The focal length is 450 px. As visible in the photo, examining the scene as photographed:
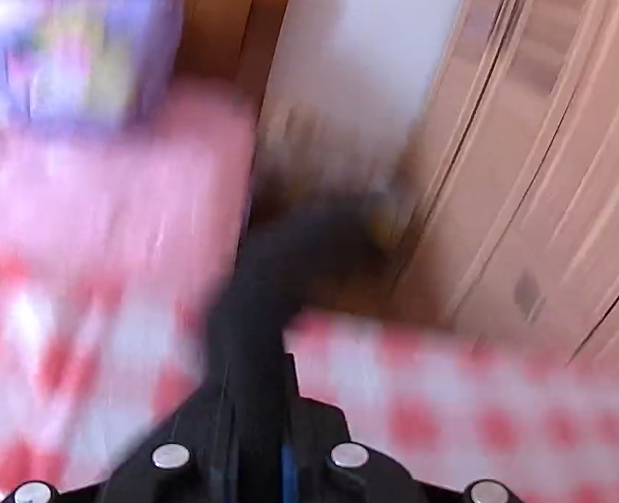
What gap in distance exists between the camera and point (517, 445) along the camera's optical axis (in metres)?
0.440

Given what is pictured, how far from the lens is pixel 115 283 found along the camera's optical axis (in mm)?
462

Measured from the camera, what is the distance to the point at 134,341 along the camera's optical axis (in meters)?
0.410

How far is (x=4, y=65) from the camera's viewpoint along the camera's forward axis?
82.2 cm

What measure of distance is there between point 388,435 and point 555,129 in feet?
2.793

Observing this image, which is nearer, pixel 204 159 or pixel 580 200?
pixel 580 200

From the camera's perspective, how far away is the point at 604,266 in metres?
0.728

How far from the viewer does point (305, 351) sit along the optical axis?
469 millimetres

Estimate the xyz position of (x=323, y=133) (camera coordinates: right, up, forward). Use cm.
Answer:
(5.8, 45.4, 169.2)

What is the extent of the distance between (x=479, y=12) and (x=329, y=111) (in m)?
0.695

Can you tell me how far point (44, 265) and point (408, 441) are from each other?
436 mm

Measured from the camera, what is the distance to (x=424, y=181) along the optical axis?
1.570m

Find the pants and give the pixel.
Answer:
(266,275)

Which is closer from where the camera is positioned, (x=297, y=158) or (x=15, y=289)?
(x=15, y=289)

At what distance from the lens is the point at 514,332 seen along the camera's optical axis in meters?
0.956

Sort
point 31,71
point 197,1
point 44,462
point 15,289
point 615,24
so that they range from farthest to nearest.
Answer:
point 197,1 → point 31,71 → point 615,24 → point 15,289 → point 44,462

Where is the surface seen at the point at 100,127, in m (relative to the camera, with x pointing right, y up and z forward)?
(-0.475, 0.290, 0.929)

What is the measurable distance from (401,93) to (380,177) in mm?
407
